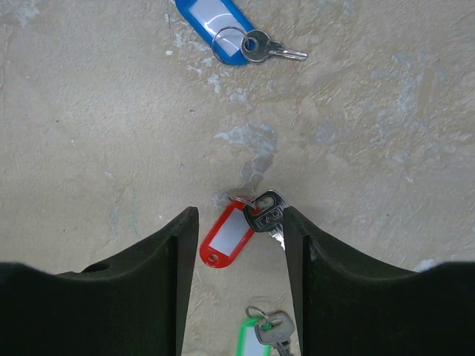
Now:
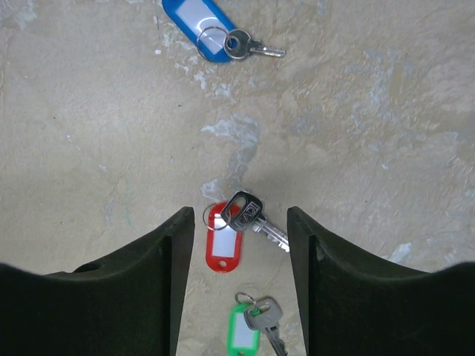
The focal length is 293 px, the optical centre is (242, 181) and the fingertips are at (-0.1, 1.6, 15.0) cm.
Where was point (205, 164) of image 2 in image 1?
[217, 172]
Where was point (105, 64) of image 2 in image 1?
[111, 64]
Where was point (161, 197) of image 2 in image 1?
[170, 206]
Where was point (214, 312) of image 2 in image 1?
[224, 325]
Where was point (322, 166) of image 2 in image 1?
[342, 177]
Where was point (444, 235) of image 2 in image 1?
[469, 251]
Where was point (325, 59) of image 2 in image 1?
[350, 64]
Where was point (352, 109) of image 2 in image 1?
[377, 117]
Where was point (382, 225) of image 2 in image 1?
[404, 239]
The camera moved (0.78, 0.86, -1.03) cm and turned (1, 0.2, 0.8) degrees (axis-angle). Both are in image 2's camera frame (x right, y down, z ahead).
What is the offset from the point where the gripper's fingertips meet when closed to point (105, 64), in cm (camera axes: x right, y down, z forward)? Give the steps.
Match in image 1: (111, 64)
Lens distortion: small
Without the rotation = (111, 64) rotated by (-1, -0.2, -0.8) degrees = (109, 72)
Parallax in y = 72 - 64 = 8 px, too small to triangulate
Estimated depth ≈ 16.6 cm
Right of the camera ≈ -7.9 cm
Down from the camera ≈ -6.8 cm
From the fingertips = (right, down, depth) - fingertips = (-7.9, -6.8, 16.6) - (-0.1, 1.6, 15.0) = (-7.8, -8.4, 1.6) cm
Would the fingertips close on that exact spot? no
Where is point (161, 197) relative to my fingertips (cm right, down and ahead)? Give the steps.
Match in image 1: (170, 206)
Lens distortion: small
Without the rotation = (170, 206) rotated by (-1, -0.2, -0.8) degrees = (169, 212)
Parallax in y = 212 - 197 = 15 px
Pixels from centre = 212 - 181 = 31 px
Depth = (focal length × move down - pixels from centre × move ahead) / parallax = (293 × 0.86 - 31 × (-1.03)) / 15 = (251.98 - (-31.93)) / 15 = 283.91 / 15 = 18.9 cm
Right of the camera = (x - centre x) × depth / focal length = (161 - 242) × 18.9 / 293 = -5.2 cm
Down from the camera = (y - centre y) × depth / focal length = (197 - 181) × 18.9 / 293 = 1.0 cm
From the fingertips = (right, down, depth) - fingertips = (-5.2, 1.0, 18.9) - (-0.1, 1.6, 15.0) = (-5.1, -0.6, 3.9) cm
Would the fingertips close on that exact spot? no
